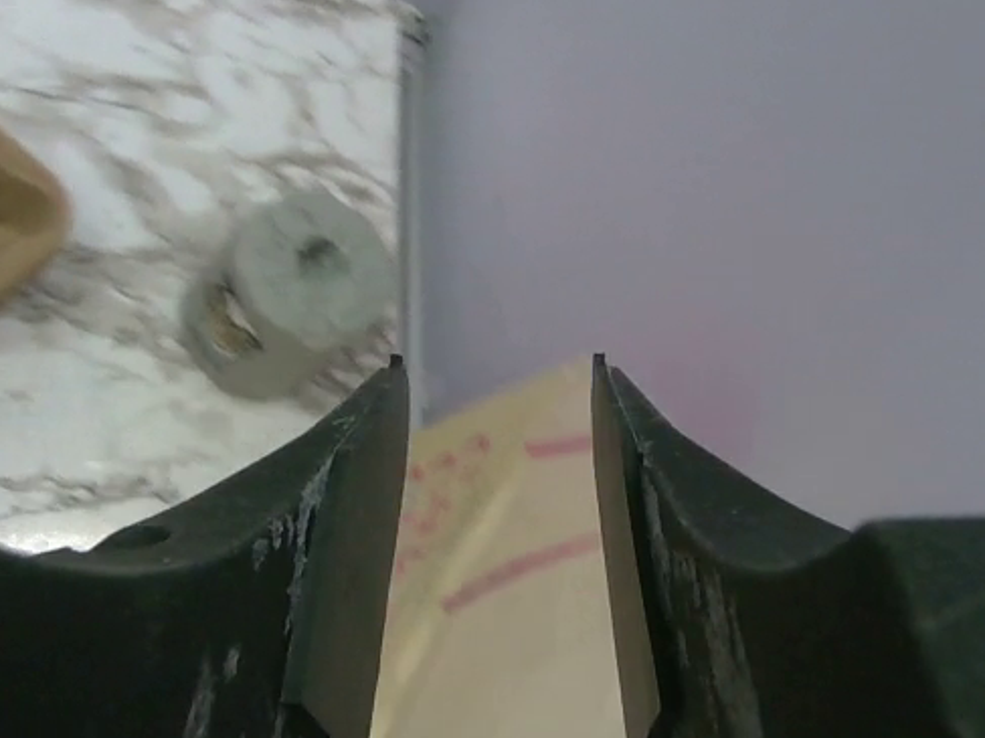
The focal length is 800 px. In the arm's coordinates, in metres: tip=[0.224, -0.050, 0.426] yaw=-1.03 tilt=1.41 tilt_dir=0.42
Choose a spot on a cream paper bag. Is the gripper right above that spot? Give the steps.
Cream paper bag: at (496, 650)
Going straight down, the gripper lands at: (86, 599)
Offset right in the image ≈ 0.109 m
Offset up in the image ≈ -0.036 m
Image right, in the arm's axes = (cos(yaw), sin(yaw)) = (cos(-1.03), sin(-1.03)) = (0.515, -0.857)
Image up, in the arm's axes = (-sin(yaw), cos(yaw)) = (0.857, 0.515)
Move = offset right × image right + offset up × image up = 0.109 × (0.515, -0.857) + (-0.036) × (0.857, 0.515) = (0.025, -0.112) m
New position = tip + move = (0.224, -0.050) + (0.025, -0.112) = (0.249, -0.162) m
Length of the move = √(0.025² + (-0.112)²) = 0.115 m
Lined up (within 0.02 m)? 0.115 ≥ 0.02, so no
